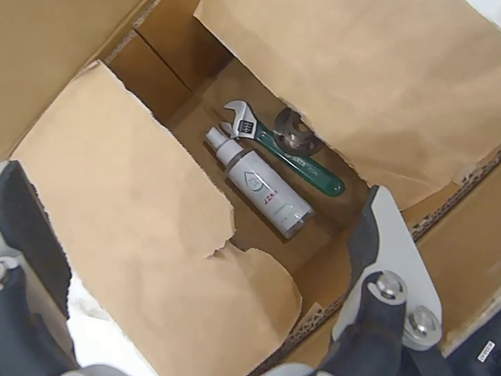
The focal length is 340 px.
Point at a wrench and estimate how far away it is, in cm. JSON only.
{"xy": [246, 125], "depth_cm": 37.5}
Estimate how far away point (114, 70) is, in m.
0.29
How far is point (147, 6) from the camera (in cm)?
26.0
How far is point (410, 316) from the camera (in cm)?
8.2
